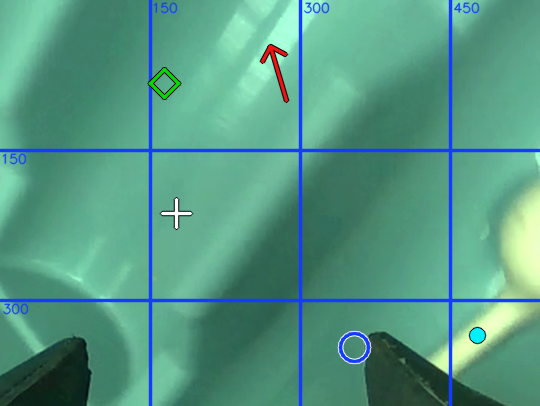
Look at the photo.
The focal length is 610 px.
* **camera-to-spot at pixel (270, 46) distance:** 277 mm
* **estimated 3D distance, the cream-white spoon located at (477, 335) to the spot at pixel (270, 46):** 149 mm
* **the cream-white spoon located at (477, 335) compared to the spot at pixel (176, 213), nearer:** the cream-white spoon located at (477, 335)
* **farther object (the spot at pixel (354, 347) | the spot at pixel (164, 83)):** the spot at pixel (164, 83)
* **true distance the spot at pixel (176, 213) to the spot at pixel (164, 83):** 60 mm
